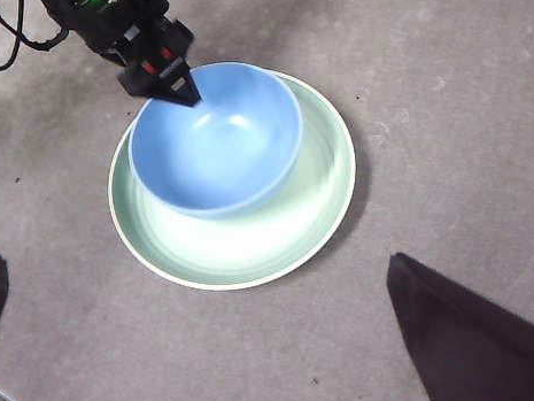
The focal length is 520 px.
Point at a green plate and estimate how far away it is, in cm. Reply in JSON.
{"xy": [235, 252], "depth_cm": 40.3}
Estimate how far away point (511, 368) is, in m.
0.081
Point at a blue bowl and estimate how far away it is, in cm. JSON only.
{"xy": [213, 159], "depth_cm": 44.9}
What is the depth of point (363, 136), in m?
0.429
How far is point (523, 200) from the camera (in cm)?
37.2
